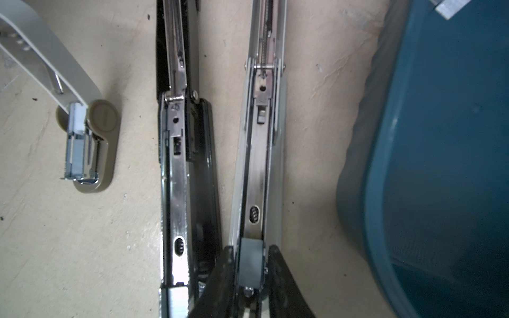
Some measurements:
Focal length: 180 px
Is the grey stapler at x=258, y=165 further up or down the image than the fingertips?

Up.

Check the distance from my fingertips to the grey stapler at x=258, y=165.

47 mm.

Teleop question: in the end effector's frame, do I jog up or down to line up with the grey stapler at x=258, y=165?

Up.

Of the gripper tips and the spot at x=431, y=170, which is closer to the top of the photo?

The spot at x=431, y=170.

